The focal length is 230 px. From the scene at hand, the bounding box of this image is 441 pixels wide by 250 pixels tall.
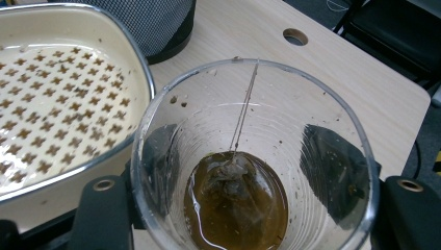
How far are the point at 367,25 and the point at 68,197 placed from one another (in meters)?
1.161

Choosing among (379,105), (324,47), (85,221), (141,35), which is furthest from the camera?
(324,47)

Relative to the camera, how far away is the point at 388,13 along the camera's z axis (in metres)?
1.006

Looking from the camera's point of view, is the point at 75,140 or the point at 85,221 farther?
the point at 75,140

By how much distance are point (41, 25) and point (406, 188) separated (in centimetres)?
24.0

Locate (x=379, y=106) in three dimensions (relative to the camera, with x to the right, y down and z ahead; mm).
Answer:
(263, -29, 368)

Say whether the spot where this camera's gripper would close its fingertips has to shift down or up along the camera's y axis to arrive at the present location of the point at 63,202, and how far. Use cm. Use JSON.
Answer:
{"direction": "down", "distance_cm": 3.7}

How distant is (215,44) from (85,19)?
0.226m

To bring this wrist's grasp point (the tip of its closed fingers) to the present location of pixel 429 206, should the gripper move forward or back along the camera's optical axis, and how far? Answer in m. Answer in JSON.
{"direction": "back", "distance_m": 0.054}

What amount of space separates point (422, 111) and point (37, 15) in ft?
1.740

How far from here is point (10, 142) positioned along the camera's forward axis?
0.138m

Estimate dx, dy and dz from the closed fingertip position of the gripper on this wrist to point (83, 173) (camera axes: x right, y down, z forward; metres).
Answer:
(-0.077, 0.018, 0.000)

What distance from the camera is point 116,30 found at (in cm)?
17.5

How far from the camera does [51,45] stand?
0.597 ft

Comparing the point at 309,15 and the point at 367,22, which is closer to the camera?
the point at 367,22

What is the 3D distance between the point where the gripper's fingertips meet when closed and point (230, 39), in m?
0.314

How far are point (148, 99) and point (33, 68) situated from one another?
96 mm

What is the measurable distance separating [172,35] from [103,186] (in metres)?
0.298

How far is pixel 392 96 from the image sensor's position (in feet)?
1.275

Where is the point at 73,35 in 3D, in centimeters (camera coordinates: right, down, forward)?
(-12.0, -7.3, 18.4)

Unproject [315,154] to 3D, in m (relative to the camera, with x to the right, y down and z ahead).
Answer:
(0.048, 0.015, 0.113)

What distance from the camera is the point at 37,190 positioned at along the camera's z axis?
104mm

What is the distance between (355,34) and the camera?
960mm

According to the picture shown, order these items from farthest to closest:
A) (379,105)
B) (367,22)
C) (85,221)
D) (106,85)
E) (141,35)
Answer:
(367,22), (379,105), (141,35), (106,85), (85,221)

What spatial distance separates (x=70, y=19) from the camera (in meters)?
0.176

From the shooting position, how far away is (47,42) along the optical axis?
7.11 inches

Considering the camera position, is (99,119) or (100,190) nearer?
(100,190)
